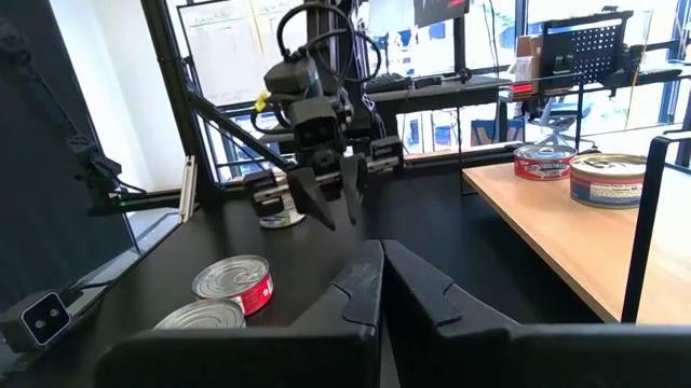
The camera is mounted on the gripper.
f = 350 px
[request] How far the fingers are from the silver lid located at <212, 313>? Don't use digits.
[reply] twenty-nine centimetres
